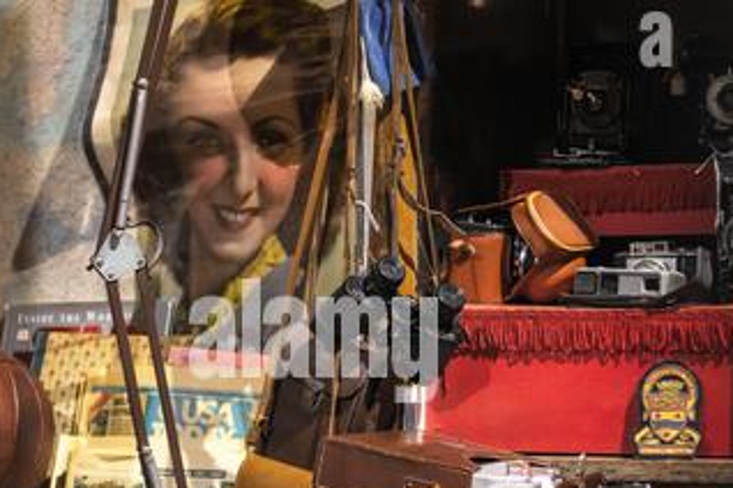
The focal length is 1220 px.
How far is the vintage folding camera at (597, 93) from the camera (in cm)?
250.8
